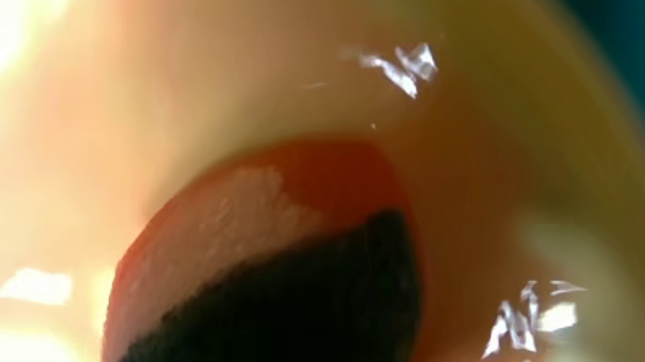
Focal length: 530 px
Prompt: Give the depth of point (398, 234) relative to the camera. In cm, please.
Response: 8.2cm

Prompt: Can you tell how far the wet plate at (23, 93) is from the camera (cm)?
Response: 9.6cm

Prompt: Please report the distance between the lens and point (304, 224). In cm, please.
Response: 8.0cm

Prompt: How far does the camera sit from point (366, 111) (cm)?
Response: 8.3cm

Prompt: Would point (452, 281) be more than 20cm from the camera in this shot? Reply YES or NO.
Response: NO

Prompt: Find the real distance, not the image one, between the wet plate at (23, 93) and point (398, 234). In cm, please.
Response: 7.0cm

